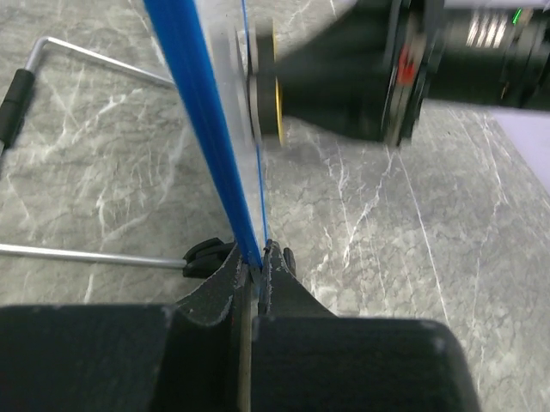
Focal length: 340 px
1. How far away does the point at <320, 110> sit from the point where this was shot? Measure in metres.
roughly 0.209m
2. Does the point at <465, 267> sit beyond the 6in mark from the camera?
yep
